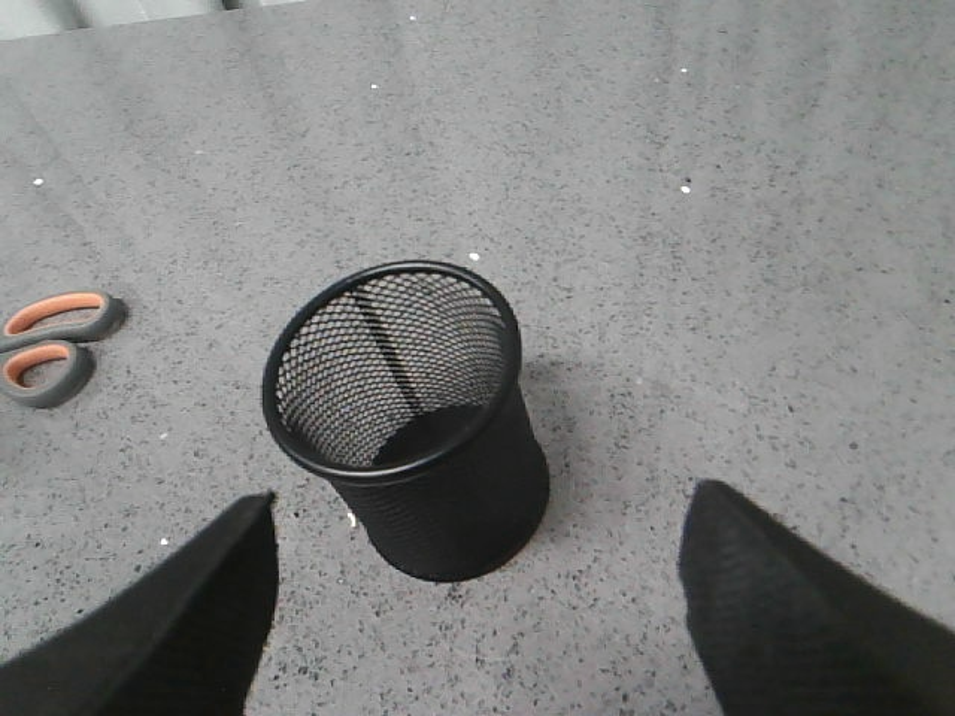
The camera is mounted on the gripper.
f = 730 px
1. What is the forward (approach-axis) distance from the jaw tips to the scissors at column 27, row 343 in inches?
12.0
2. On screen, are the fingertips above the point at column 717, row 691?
yes
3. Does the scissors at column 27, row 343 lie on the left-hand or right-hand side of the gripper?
left
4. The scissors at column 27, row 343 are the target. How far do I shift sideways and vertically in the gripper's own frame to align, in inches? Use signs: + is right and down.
[-10.2, 3.1]
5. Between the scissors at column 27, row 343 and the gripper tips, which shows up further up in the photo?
the scissors at column 27, row 343
